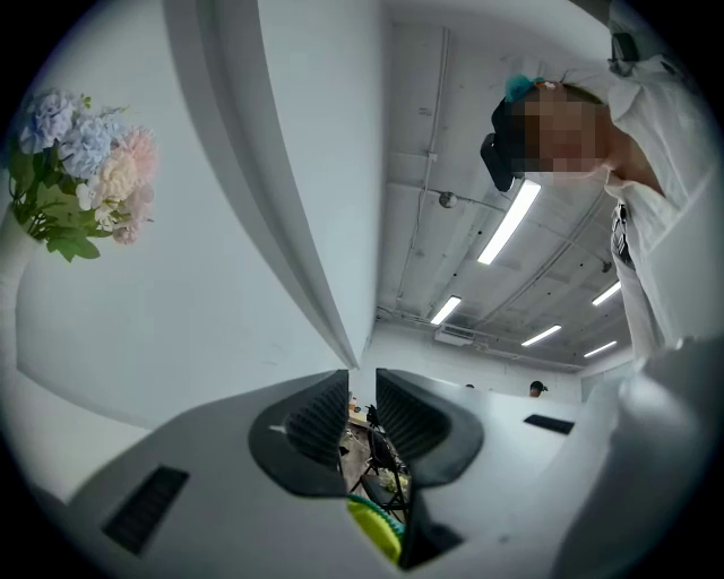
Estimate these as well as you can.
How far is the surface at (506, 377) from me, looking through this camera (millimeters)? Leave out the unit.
4063
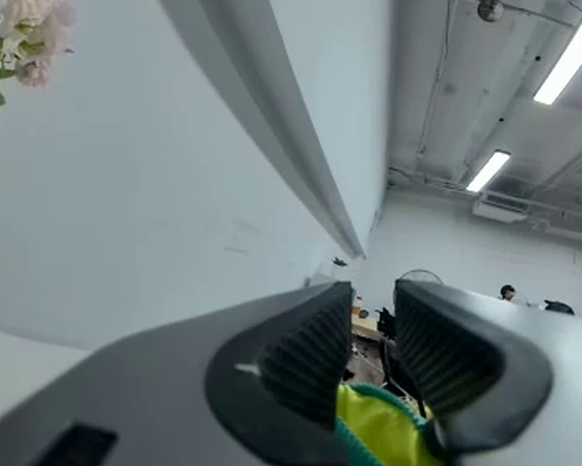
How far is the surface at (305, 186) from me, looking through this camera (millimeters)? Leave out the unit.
1462
